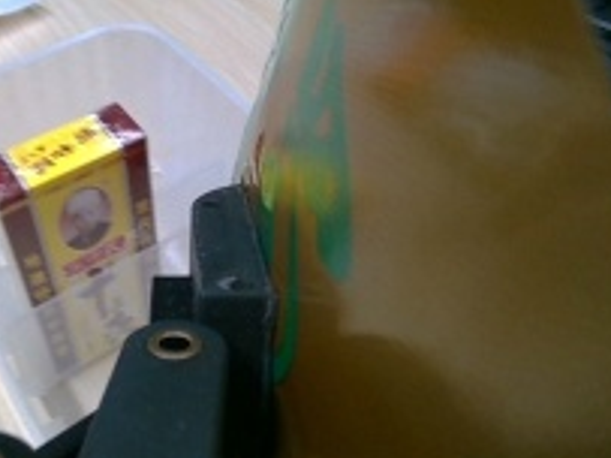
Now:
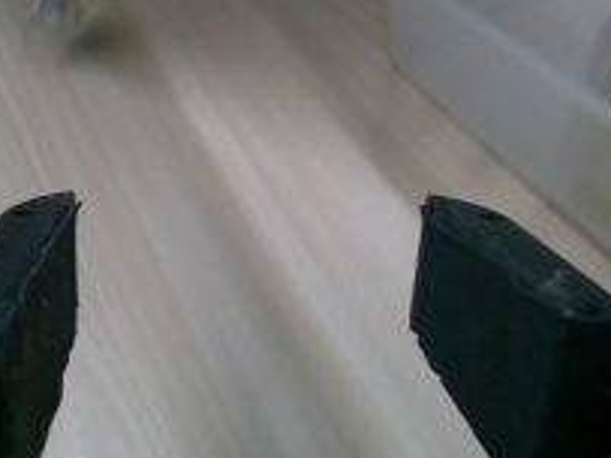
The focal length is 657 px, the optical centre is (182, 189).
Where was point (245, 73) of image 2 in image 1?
out of view
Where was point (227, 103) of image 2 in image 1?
out of view
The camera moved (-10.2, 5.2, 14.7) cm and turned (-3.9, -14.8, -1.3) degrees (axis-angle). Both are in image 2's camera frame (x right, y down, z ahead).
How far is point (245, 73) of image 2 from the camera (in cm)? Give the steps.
Same point in image 1: out of view, so can't triangulate
Estimated depth: about 24.8 cm
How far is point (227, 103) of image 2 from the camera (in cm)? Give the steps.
Same point in image 1: out of view, so can't triangulate
Estimated depth: about 24.0 cm
